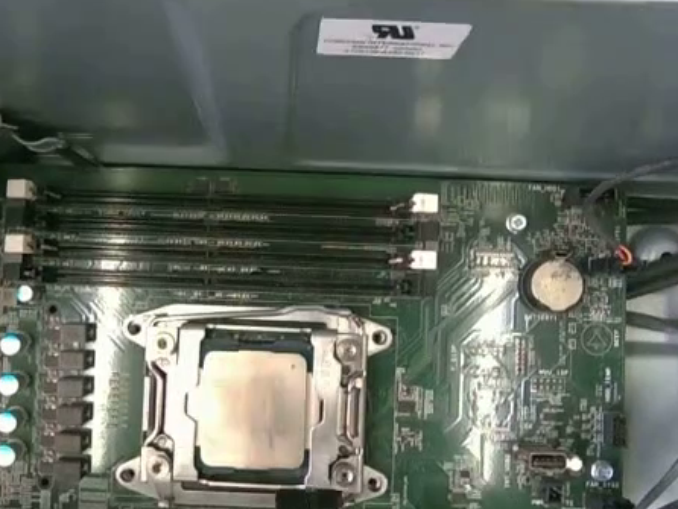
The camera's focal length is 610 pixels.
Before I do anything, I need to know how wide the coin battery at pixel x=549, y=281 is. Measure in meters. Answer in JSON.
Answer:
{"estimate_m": 0.023}
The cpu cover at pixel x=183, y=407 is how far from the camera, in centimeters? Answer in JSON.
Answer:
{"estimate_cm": 22.3}
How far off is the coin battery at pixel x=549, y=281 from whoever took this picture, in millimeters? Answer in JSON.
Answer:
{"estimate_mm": 227}
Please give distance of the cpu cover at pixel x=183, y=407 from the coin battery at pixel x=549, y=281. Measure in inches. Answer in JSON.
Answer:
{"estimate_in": 5.7}
